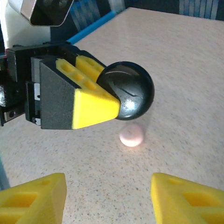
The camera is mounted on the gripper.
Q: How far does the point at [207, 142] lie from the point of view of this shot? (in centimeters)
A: Estimated at 32.4 centimeters.
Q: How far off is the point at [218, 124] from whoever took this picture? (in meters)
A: It's roughly 0.339 meters from the lens.
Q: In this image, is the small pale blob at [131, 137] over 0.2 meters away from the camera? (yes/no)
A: Yes.
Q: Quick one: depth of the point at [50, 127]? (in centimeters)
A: The point at [50, 127] sits about 15.1 centimeters away.
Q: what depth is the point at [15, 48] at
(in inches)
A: Its depth is about 5.3 inches.
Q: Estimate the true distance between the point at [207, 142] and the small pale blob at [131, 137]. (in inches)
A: I get 5.2 inches.
